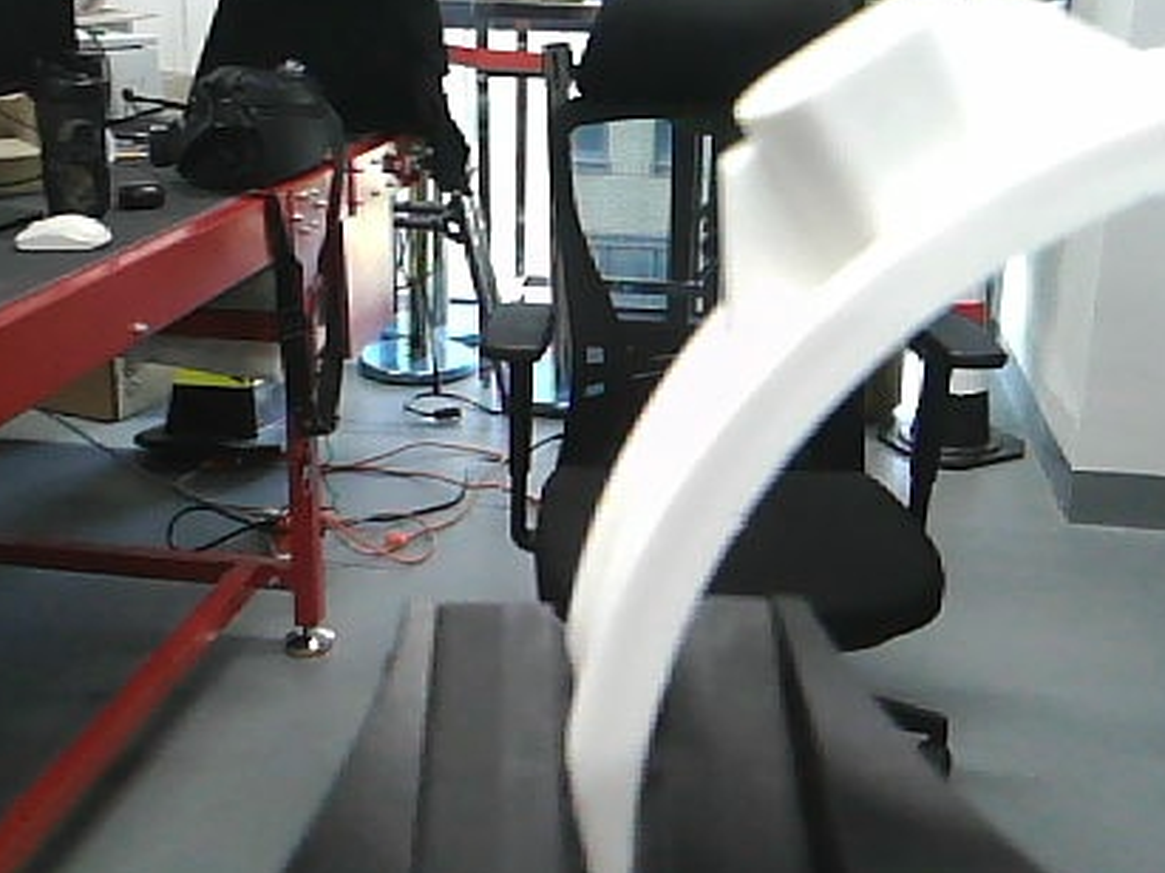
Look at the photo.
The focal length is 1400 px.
Question: 0.13 m: is the black bag located at 259,128 wider than that? Return a boolean.
Answer: true

Question: What depth does the camera see the white curved strip located at 948,134 at (metres)? Just the number.
Answer: 0.08

Question: What depth would a depth sensor at the camera report for the white mouse located at 52,233 (metres)? Just the number.
Answer: 1.62

Question: Tell me how far into the scene the black bag located at 259,128 sits, measured from the camera. Give it in metres. Just the number.
Answer: 1.93

